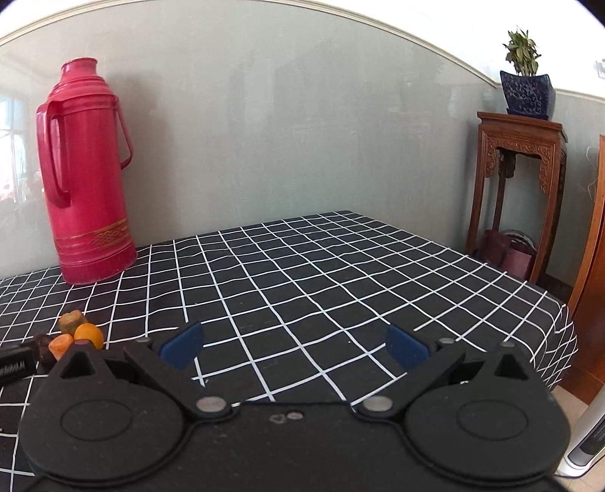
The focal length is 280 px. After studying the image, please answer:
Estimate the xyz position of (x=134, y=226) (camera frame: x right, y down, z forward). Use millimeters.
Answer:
(-310, -58, 476)

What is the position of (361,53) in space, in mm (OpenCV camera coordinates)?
(168, -515, 560)

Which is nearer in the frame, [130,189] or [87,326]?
[87,326]

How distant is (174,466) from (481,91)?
4.295 ft

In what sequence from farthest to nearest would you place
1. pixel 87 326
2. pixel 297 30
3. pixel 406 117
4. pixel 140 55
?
1. pixel 406 117
2. pixel 297 30
3. pixel 140 55
4. pixel 87 326

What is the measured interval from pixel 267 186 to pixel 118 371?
0.538m

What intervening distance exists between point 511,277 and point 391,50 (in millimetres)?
661

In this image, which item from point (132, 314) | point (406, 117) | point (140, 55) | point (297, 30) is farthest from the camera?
point (406, 117)

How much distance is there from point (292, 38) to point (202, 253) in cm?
49.8

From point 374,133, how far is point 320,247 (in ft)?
1.304

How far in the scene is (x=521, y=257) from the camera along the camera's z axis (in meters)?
0.674

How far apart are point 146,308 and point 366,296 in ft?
0.835

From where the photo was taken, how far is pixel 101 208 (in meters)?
0.336

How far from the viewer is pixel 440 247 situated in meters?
0.431

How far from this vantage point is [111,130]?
1.050 feet

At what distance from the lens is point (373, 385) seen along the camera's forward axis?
18.9cm

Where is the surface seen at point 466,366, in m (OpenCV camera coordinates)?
(0.053, 0.034, 0.071)

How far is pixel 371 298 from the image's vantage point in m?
0.305

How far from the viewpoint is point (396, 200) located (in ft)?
2.475

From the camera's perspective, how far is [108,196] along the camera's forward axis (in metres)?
0.344

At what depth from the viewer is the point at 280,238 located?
496 millimetres

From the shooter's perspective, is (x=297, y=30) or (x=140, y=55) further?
(x=297, y=30)

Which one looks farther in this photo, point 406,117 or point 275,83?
point 406,117
